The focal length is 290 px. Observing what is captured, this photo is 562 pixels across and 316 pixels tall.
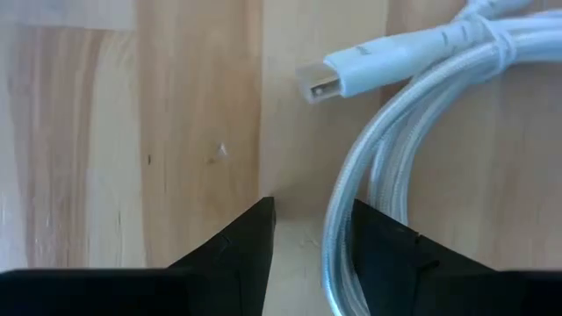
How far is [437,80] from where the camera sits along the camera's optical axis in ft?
0.298

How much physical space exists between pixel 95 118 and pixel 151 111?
0.020 meters

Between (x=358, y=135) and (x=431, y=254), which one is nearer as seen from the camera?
(x=431, y=254)

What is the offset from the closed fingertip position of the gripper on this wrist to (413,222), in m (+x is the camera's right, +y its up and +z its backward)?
(0.040, -0.005, 0.000)

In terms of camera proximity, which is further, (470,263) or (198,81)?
(198,81)

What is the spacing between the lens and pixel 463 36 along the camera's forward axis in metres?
0.091

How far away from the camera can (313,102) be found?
97 mm

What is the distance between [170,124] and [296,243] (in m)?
0.066

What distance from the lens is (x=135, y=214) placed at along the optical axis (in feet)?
0.357

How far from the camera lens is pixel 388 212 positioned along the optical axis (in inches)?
4.09

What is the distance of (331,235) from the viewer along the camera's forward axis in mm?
99

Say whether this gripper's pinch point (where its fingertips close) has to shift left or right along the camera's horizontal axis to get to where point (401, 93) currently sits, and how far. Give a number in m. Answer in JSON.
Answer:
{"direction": "right", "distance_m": 0.029}

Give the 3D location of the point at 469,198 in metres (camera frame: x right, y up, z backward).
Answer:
(0.072, -0.015, -0.110)

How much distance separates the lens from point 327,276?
4.02 inches

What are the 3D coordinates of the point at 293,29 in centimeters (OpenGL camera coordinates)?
(0.3, 4.5, -9.7)

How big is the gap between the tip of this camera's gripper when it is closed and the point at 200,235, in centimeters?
4.4

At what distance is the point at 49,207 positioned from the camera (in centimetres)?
10.7

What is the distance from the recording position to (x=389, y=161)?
3.97 inches

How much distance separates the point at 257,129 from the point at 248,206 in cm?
3.0

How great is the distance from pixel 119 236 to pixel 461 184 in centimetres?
13.4

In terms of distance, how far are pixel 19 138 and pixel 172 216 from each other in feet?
0.199

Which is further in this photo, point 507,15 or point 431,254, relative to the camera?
point 507,15

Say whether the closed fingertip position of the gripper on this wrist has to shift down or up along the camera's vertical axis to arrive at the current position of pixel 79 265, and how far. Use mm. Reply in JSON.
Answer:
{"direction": "down", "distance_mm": 23}

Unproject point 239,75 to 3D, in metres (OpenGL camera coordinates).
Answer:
(-0.016, 0.030, -0.100)

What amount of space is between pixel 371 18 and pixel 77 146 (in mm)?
115
